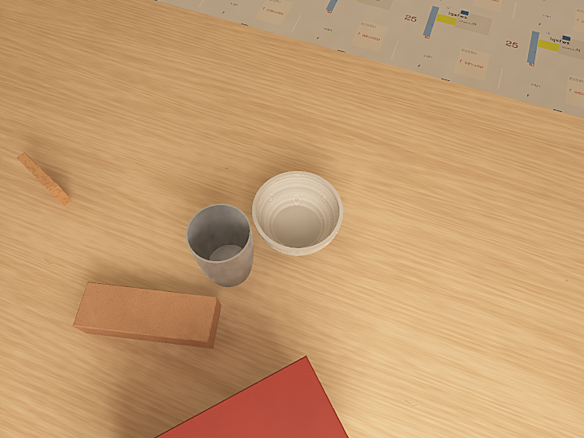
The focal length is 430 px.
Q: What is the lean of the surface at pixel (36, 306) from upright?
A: ~90 degrees
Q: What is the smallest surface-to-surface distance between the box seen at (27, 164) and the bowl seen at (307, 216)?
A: ~7.3 inches
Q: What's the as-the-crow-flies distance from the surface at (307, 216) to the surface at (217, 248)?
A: ~3.6 inches
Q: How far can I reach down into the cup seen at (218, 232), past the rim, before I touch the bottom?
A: ~2.8 inches
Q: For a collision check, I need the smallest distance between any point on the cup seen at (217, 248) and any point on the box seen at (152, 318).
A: ~0.5 inches
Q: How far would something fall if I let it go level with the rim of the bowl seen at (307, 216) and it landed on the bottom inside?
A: ~1.4 inches
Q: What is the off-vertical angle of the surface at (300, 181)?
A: ~12 degrees
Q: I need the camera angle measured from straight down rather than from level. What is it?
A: ~27 degrees
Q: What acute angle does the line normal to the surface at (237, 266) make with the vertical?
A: ~89 degrees
